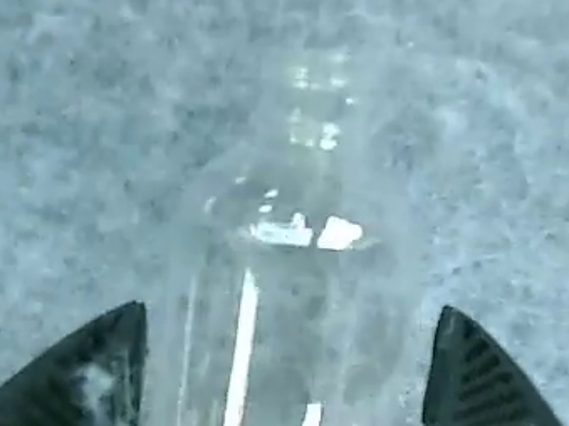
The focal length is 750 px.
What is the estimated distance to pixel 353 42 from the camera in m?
0.14

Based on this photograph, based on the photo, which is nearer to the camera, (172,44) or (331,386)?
(172,44)

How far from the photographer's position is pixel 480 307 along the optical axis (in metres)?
0.15

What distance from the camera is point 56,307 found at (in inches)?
5.72

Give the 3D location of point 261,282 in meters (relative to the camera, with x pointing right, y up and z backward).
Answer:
(-0.005, -0.014, -0.149)

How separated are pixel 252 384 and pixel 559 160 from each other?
0.07 meters

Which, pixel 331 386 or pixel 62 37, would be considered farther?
pixel 331 386

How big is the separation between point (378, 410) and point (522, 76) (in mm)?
72

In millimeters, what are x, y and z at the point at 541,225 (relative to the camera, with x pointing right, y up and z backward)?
(50, -2, -152)

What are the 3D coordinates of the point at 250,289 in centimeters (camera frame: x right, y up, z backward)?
(-0.7, -1.5, -14.9)

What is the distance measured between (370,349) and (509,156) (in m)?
0.05

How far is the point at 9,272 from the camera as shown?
0.467ft

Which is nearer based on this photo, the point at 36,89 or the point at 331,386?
the point at 36,89

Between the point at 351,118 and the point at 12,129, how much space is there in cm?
6.3

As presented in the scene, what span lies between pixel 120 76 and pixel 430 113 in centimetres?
5.8

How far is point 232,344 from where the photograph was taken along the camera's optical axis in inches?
5.94

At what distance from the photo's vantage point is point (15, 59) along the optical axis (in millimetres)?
132

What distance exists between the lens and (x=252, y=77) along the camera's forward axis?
13.8 centimetres

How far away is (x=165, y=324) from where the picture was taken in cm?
14.9

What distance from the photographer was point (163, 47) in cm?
13.5
